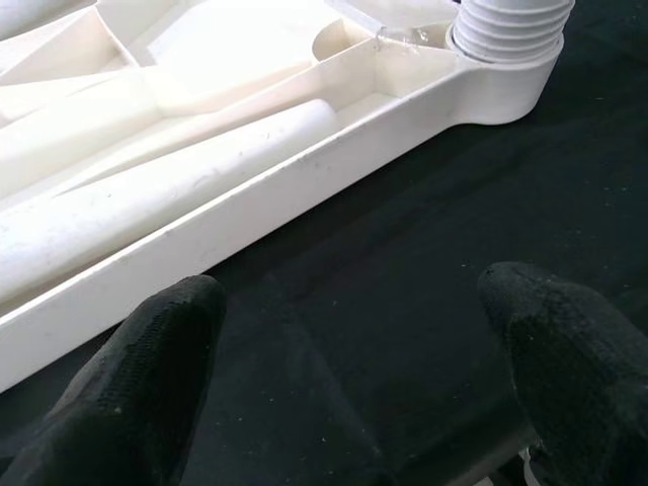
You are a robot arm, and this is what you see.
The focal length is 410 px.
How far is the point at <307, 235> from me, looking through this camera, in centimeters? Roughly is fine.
Around 20 cm.

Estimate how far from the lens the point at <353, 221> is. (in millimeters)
Depth: 203 mm.

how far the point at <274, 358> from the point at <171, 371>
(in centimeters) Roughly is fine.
I'd say 10 cm.

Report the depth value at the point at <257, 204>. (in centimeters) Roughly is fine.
I'd estimate 18 cm.

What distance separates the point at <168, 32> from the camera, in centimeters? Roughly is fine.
Maybe 30 cm.

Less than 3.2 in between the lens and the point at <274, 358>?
Nope.

